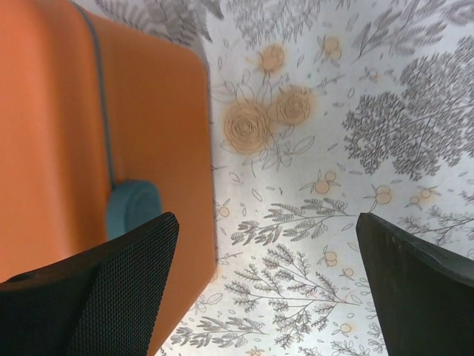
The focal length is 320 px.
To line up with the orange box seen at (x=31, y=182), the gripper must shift left.
